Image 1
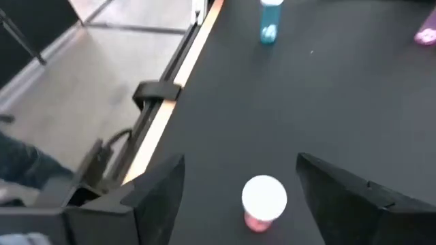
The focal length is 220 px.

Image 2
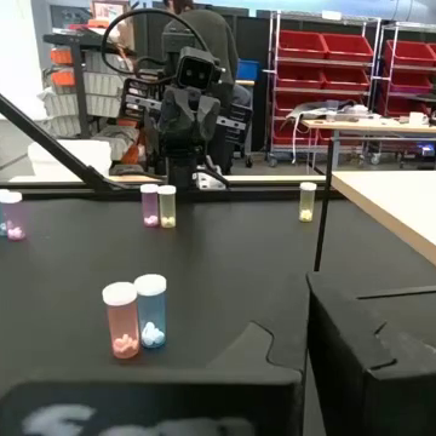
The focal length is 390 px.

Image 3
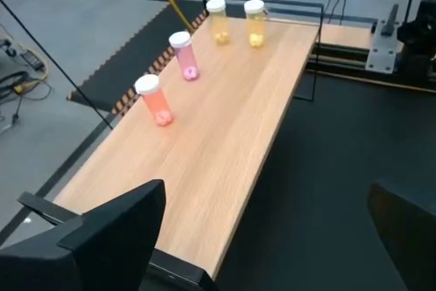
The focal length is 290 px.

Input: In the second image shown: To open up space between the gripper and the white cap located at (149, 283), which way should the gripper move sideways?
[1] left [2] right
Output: 2
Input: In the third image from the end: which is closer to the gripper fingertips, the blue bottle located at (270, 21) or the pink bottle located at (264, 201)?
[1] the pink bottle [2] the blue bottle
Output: 1
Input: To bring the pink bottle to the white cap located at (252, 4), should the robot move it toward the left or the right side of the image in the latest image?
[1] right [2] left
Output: 1
